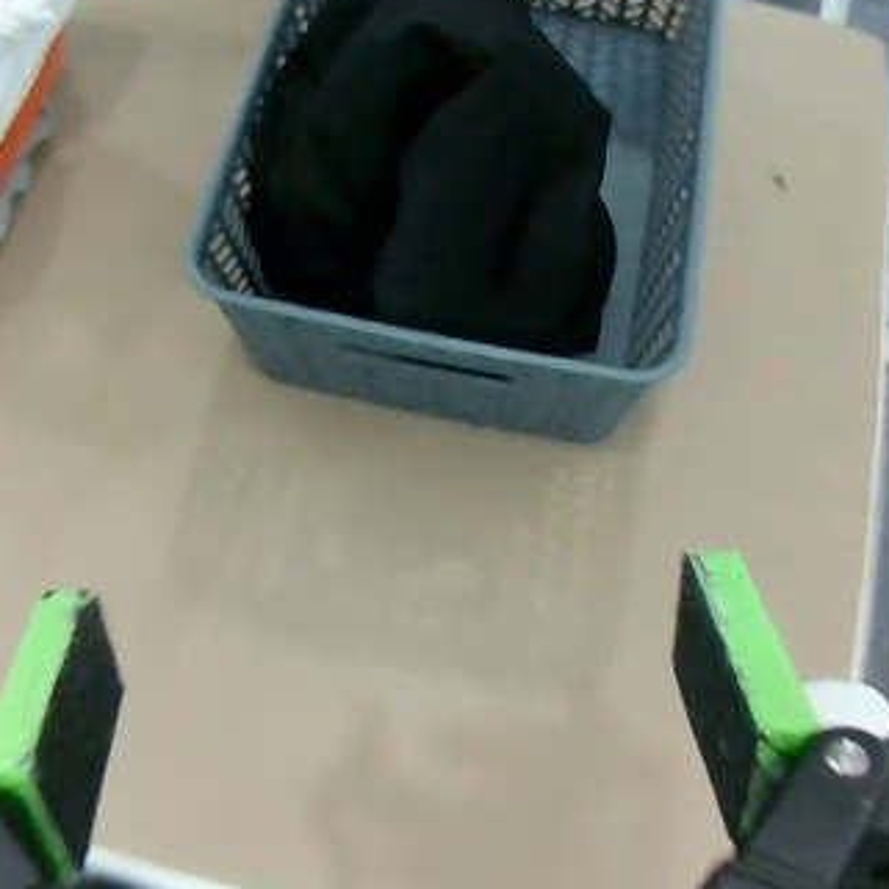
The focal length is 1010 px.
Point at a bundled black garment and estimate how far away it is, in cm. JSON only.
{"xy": [430, 145], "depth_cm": 41.9}
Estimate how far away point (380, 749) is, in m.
0.470
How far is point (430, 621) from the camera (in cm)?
49.4
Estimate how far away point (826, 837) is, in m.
0.080
